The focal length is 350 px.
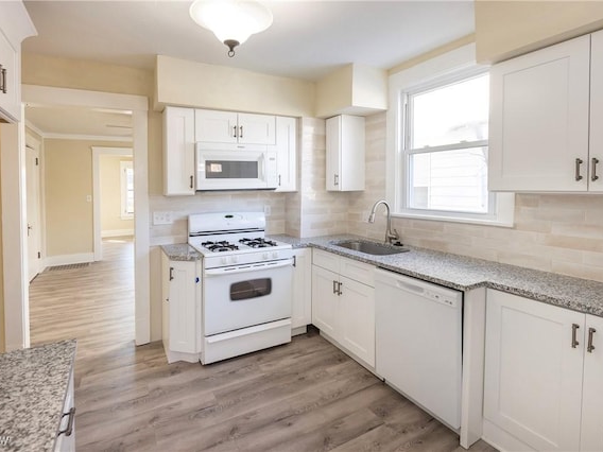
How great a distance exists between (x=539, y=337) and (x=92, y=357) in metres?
3.20

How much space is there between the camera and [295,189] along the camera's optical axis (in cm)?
363

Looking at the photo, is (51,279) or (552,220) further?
(51,279)

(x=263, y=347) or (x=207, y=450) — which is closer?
(x=207, y=450)

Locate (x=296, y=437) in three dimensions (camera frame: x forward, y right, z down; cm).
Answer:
(202, -3, 122)

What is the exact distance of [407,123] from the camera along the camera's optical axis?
10.6 feet

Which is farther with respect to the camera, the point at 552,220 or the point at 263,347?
the point at 263,347

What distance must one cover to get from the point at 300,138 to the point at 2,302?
2.81 m

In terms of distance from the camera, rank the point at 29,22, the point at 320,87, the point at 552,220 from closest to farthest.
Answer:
the point at 29,22, the point at 552,220, the point at 320,87

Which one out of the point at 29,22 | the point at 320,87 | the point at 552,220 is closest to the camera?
the point at 29,22

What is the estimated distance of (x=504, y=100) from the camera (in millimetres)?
2043

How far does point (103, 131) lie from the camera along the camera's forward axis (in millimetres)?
6048

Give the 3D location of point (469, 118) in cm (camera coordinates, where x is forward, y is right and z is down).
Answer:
(273, 128, -82)

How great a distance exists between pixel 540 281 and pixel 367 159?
1978 mm

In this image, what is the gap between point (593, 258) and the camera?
6.58 ft

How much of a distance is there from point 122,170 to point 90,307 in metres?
6.98

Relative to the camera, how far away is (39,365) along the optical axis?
3.42ft

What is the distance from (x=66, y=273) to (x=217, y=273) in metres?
4.43

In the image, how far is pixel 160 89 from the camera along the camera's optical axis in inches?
111

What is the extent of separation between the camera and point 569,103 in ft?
5.85

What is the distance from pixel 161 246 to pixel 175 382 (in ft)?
3.96

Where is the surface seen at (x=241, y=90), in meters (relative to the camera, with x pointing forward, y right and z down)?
(3.20, -0.55, -1.24)

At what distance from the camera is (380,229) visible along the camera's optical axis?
3.46 m
